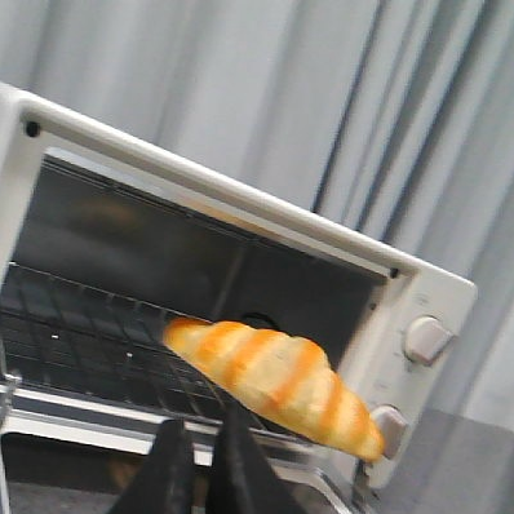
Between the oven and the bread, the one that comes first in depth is the bread.
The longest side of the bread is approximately 6 inches.
